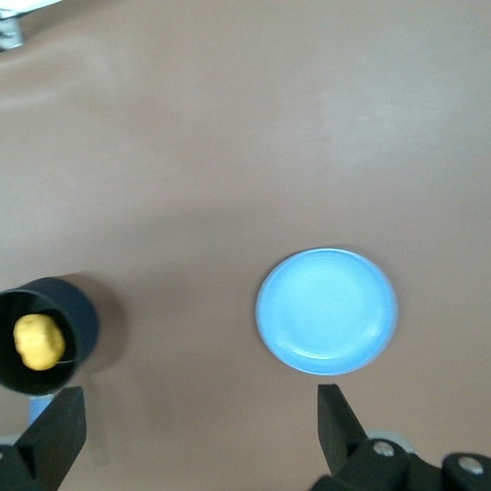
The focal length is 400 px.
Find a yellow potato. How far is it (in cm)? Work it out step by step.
Pixel: (39, 342)
Opposite edges: (30, 314), (48, 369)
Size in the image = √((48 − 30)² + (369 − 314)²) = 58 px
True size ≈ 9.3 cm
Distance = focal length × true size ÷ size in the image = 400 × 9.3 ÷ 58 = 64.1 cm
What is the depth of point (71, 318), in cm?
57.4
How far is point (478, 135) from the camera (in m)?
0.539
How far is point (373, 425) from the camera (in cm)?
64.0
